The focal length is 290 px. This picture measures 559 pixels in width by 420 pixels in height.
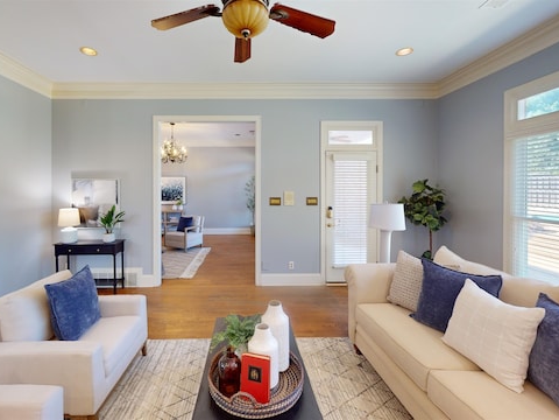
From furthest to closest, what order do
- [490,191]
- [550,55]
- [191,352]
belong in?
[490,191], [550,55], [191,352]

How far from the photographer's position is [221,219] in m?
9.29

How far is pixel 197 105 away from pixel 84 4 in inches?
75.8

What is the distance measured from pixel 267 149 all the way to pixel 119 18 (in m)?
2.35

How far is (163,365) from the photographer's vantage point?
7.28ft

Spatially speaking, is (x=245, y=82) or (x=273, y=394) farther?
(x=245, y=82)

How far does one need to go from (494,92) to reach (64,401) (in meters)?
4.74

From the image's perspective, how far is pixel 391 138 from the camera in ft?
14.6

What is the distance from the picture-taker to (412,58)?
3527 millimetres

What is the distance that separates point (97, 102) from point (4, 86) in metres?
1.04

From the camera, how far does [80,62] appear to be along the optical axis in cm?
313

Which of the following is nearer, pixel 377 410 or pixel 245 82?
pixel 377 410

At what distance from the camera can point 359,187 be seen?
4458 millimetres

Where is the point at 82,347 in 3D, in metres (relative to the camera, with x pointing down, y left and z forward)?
(0.75, 1.09, 1.48)

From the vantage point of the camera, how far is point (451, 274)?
2.08 metres

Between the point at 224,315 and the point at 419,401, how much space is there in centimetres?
206

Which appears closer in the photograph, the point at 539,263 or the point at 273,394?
the point at 273,394

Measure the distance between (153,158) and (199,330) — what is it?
8.17 feet

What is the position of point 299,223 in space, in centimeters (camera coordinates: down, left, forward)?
(20, -27, 434)

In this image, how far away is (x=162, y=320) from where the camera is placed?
301 cm

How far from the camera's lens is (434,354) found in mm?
1735

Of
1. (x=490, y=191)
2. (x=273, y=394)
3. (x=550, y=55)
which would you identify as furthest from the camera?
(x=490, y=191)

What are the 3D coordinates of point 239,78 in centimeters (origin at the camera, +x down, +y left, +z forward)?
(-174, 56, 382)
